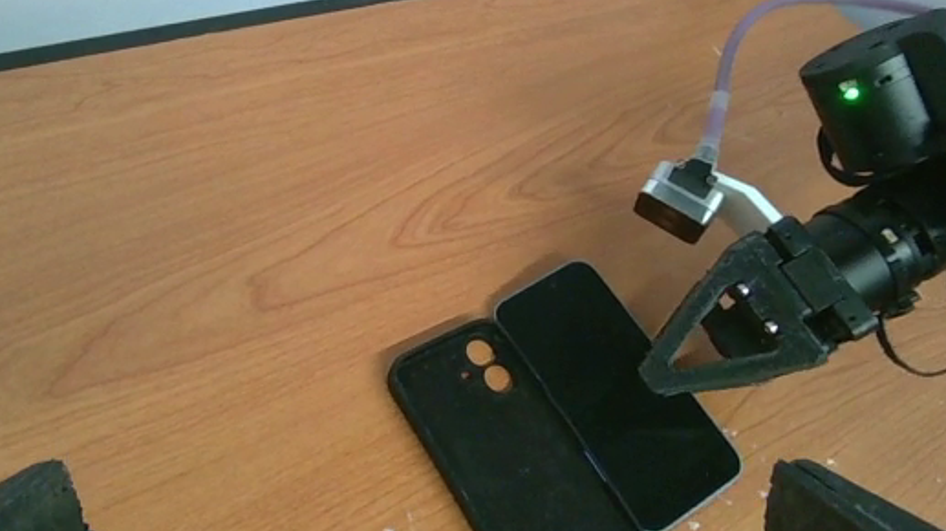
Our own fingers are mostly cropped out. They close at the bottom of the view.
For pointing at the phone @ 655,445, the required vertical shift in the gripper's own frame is down.
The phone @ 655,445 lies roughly 326 mm from the fingertips.
